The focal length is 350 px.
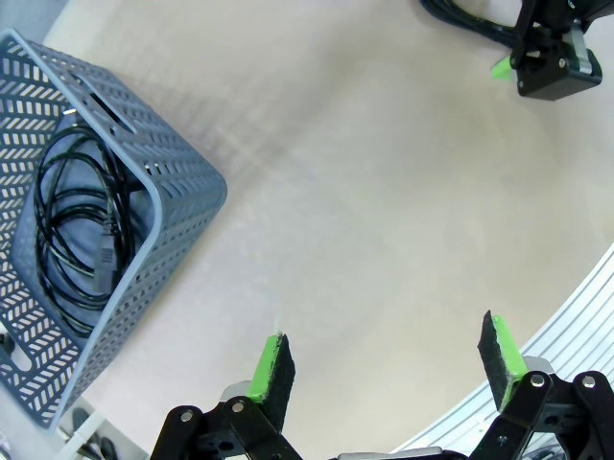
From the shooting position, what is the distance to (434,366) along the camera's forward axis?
29.9 centimetres

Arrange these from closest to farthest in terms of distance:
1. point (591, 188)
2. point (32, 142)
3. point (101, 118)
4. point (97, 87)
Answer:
point (101, 118) → point (97, 87) → point (591, 188) → point (32, 142)

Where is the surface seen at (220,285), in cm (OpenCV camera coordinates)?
(-8.0, 4.5, 30.6)

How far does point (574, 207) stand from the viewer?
0.25 metres

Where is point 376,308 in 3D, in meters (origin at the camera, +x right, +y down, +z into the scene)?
(0.059, 0.063, 0.293)

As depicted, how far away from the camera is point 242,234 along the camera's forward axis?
0.961 feet

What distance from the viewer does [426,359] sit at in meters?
0.30

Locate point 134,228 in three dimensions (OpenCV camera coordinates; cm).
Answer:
(-16.3, -0.6, 29.9)

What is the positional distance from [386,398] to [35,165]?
0.45 m

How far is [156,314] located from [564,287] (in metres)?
0.40

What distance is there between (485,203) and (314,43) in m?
0.19

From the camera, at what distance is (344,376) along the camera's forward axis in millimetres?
311

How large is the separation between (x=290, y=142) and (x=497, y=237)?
191 millimetres

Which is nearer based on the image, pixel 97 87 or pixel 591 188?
pixel 97 87

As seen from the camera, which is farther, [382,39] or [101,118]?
[382,39]

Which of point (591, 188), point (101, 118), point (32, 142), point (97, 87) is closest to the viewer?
point (101, 118)

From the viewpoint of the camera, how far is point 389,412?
1.036ft

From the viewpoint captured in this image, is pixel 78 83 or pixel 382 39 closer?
pixel 78 83

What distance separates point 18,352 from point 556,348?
1.890 ft

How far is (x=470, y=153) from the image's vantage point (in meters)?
0.26

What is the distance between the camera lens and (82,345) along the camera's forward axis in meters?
0.34

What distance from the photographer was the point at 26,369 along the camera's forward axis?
0.26 metres

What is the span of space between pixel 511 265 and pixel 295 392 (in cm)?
23.7
